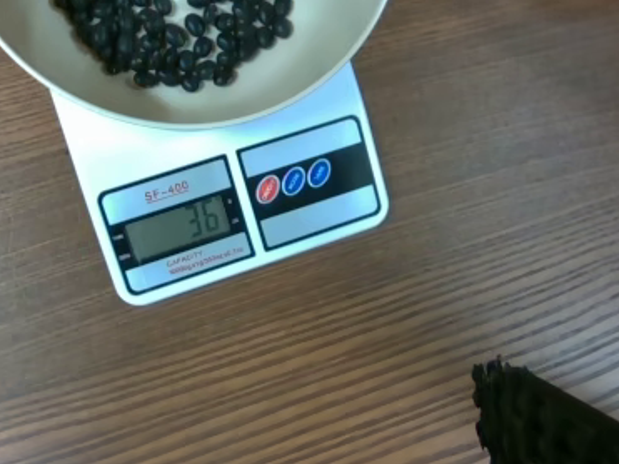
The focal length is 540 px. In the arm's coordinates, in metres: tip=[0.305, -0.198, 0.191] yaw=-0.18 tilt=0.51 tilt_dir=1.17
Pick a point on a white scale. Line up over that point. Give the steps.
White scale: pixel (214, 202)
Spot straight below the gripper: (195, 276)
Gap right in the picture ≈ 0.009 m
Gap up in the picture ≈ 0.038 m
Picture right, in the arm's axes = (cos(yaw), sin(yaw)) = (cos(-0.18), sin(-0.18)) = (0.984, -0.179)
Picture up, in the arm's axes = (-sin(yaw), cos(yaw)) = (0.179, 0.984)
Move = gap right · picture right + gap up · picture up = 0.009 · (0.984, -0.179) + 0.038 · (0.179, 0.984) = (0.016, 0.036) m
Goal = tip + move = (0.305, -0.198) + (0.016, 0.036) = (0.321, -0.162) m
Length of the move = √(0.016² + 0.036²) = 0.039 m
Already lined up (within 0.02 m)? 0.039 ≥ 0.02, so no
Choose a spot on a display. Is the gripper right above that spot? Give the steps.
Display: pixel (162, 232)
Spot straight below the gripper: (195, 276)
Gap right in the picture ≈ -0.016 m
Gap up in the picture ≈ 0.022 m
Picture right, in the arm's axes = (cos(yaw), sin(yaw)) = (cos(-0.18), sin(-0.18)) = (0.984, -0.179)
Picture up, in the arm's axes = (-sin(yaw), cos(yaw)) = (0.179, 0.984)
Move = gap right · picture right + gap up · picture up = -0.016 · (0.984, -0.179) + 0.022 · (0.179, 0.984) = (-0.012, 0.025) m
Goal = tip + move = (0.305, -0.198) + (-0.012, 0.025) = (0.293, -0.173) m
Length of the move = √((-0.012)² + 0.025²) = 0.028 m
Lined up (within 0.02 m)? 0.028 ≥ 0.02, so no
